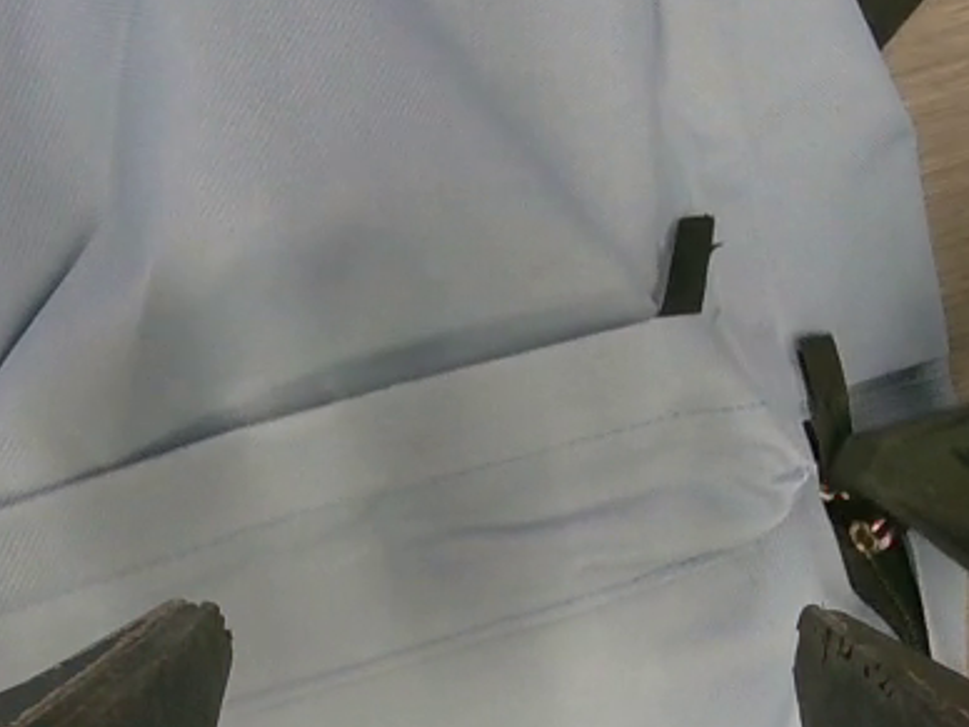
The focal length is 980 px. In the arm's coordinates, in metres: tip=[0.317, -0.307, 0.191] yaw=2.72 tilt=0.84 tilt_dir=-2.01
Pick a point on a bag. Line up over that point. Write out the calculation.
Bag: pixel (93, 410)
Where the gripper would land: (507, 566)
Gap right in the picture ≈ -0.096 m
Gap up in the picture ≈ 0.037 m
Picture right, in the arm's axes = (cos(yaw), sin(yaw)) = (cos(2.72), sin(2.72)) = (-0.912, 0.409)
Picture up, in the arm's axes = (-sin(yaw), cos(yaw)) = (-0.409, -0.912)
Move = gap right × picture right + gap up × picture up = -0.096 × (-0.912, 0.409) + 0.037 × (-0.409, -0.912) = (0.072, -0.073) m
Target = tip + move = (0.317, -0.307) + (0.072, -0.073) = (0.389, -0.380) m
Length of the move = √(0.072² + (-0.073)²) = 0.103 m
Lined up before moving (within 0.02 m)? 0.103 ≥ 0.02, so no
